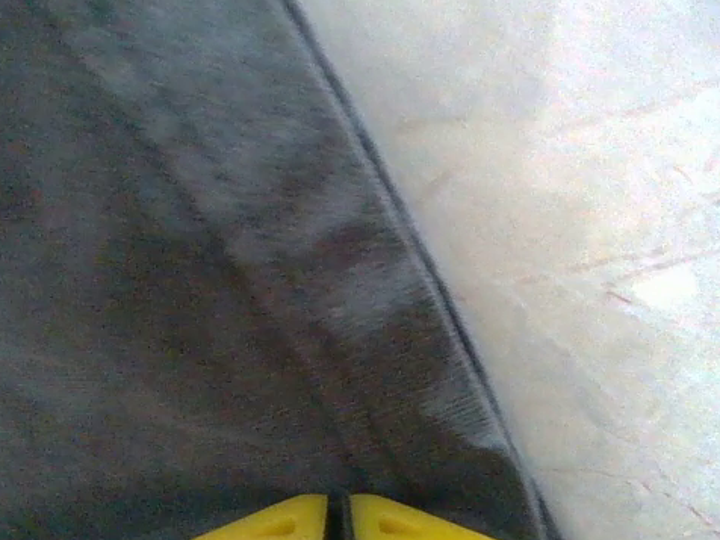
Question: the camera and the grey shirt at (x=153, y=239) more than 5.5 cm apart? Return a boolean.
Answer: true

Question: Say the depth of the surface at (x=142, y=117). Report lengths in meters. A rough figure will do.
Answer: 0.07

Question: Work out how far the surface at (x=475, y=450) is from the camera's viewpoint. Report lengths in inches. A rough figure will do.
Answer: 4

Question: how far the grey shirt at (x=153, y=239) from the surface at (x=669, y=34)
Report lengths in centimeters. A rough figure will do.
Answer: 7

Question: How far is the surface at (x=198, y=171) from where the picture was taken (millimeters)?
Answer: 77

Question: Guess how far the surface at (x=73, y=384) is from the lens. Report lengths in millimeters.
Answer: 91

